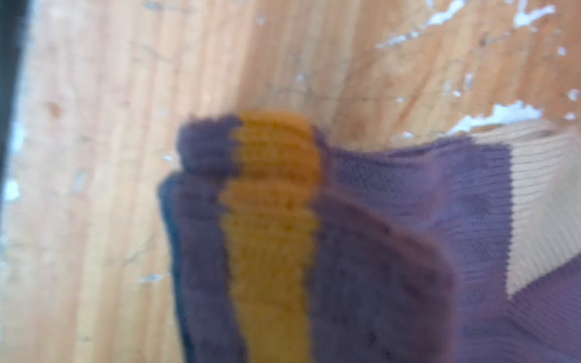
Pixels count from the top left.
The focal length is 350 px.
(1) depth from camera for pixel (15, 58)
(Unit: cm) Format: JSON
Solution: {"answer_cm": 6.9}
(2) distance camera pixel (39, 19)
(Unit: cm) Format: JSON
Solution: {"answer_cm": 6.8}
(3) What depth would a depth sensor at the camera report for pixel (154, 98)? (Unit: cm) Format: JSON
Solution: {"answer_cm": 7.6}
